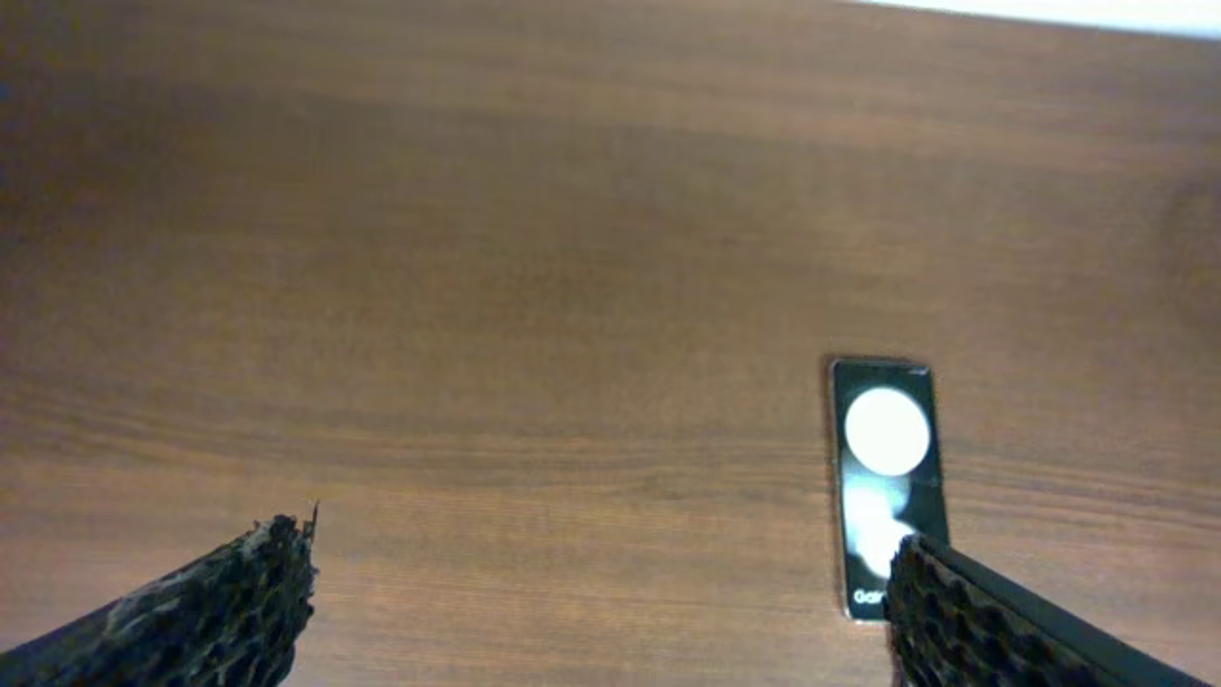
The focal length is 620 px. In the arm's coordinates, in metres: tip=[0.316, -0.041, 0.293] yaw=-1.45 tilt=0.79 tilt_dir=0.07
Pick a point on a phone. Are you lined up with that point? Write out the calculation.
Phone: pixel (888, 455)
Going straight down, the gripper lands at: (578, 557)
Offset right in the image ≈ 0.202 m
Offset up in the image ≈ 0.066 m
Image right, in the arm's axes = (cos(yaw), sin(yaw)) = (cos(-1.45), sin(-1.45)) = (0.121, -0.993)
Image up, in the arm's axes = (-sin(yaw), cos(yaw)) = (0.993, 0.121)
Move = offset right * image right + offset up * image up = 0.202 * (0.121, -0.993) + 0.066 * (0.993, 0.121) = (0.090, -0.193) m
Target = tip + move = (0.316, -0.041) + (0.090, -0.193) = (0.406, -0.234) m
Distance to move = sqrt(0.090^2 + (-0.193)^2) = 0.213 m
Lined up (within 0.02 m)? 0.213 >= 0.02, so no
